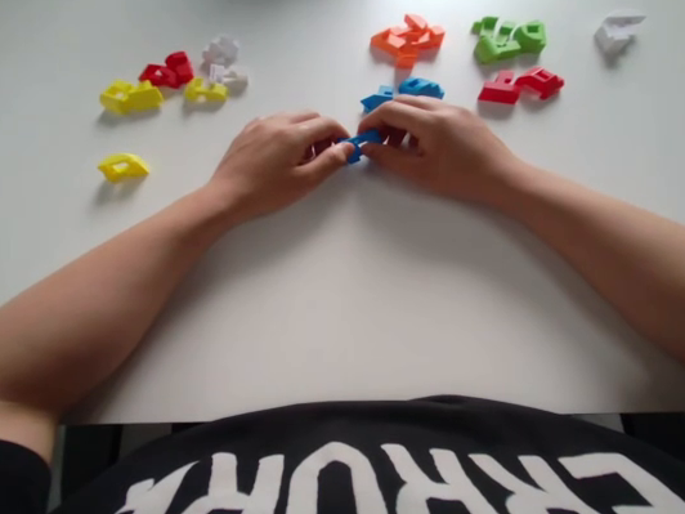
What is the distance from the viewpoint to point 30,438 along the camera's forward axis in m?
0.227

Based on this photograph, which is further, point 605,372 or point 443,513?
point 605,372

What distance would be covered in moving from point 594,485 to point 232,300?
269 mm

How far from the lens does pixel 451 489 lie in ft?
0.679

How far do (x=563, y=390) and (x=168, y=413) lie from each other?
28.6 centimetres

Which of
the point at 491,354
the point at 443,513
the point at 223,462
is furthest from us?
the point at 491,354

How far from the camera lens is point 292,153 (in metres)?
0.306

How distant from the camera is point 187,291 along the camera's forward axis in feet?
1.018

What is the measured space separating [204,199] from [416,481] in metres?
0.272

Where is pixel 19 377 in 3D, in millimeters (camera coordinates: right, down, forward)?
(-202, 100, 236)

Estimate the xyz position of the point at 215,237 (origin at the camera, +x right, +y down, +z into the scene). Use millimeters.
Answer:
(-101, -21, 315)

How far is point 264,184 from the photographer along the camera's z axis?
0.303 metres

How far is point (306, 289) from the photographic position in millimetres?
311

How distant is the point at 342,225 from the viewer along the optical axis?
1.116 feet

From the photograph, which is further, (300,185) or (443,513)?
(300,185)

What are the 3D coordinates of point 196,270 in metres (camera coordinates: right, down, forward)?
(-0.118, 0.015, 0.318)

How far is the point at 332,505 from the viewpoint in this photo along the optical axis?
0.200 meters

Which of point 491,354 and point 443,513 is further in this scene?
point 491,354

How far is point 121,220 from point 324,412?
0.275 meters

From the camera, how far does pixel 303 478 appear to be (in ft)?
0.735

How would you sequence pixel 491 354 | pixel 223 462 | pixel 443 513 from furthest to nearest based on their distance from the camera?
pixel 491 354 > pixel 223 462 > pixel 443 513

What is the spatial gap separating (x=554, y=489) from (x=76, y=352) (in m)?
0.307

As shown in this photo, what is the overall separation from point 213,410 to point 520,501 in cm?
20.0
